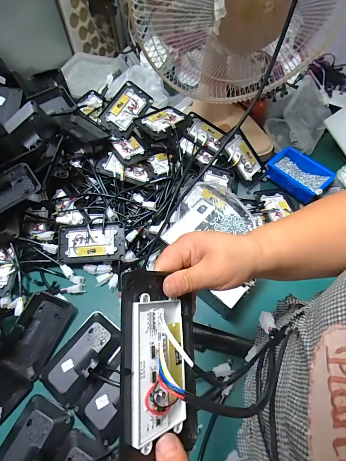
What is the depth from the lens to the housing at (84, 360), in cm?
50.3
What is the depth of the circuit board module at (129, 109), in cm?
70.3
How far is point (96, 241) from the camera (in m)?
0.598
